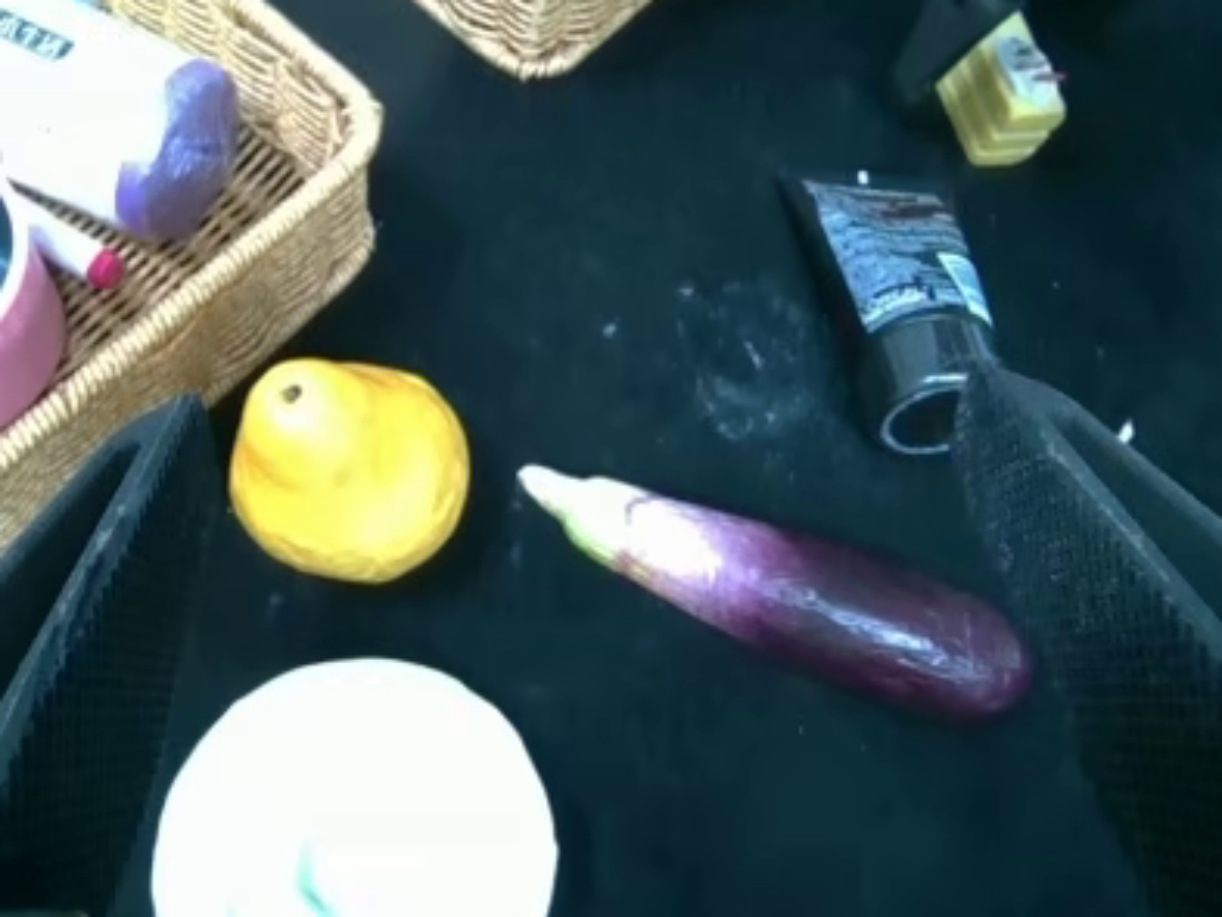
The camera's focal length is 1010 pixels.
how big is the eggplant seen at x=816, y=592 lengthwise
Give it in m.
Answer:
0.169 meters
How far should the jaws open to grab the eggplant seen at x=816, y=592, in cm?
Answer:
3.7 centimeters
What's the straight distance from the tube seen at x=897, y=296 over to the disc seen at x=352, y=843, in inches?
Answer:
10.1 inches
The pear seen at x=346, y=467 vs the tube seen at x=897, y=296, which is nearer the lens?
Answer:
the pear
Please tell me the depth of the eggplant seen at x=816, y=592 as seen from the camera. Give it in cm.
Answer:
31.2 centimeters
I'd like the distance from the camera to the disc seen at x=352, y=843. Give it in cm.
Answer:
28.0 centimeters
